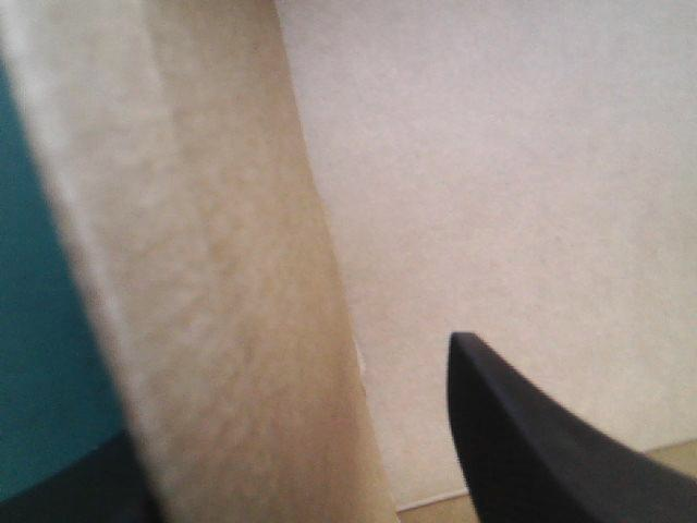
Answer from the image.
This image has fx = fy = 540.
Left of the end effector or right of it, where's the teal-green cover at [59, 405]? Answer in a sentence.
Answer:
For alignment with the teal-green cover at [59, 405], the direction of travel is left.
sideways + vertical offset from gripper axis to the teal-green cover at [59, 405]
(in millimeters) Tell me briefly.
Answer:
Move 88 mm to the left and 36 mm down.
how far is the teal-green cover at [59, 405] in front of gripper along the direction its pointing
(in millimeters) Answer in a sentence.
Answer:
Measured along the approach axis, the fingertips are short of the teal-green cover at [59, 405] by 37 mm.
